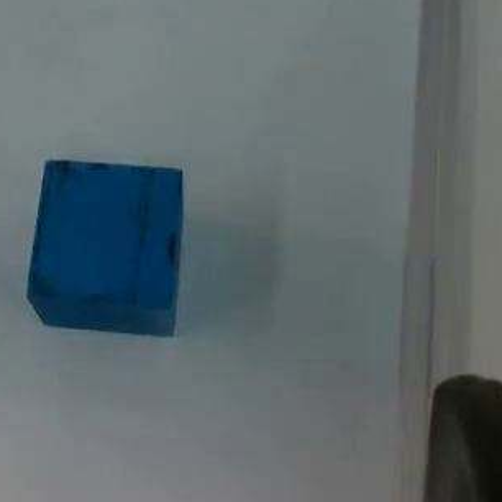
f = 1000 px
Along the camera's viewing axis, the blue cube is 33.3 centimeters out.
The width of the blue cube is 4.9 centimeters.
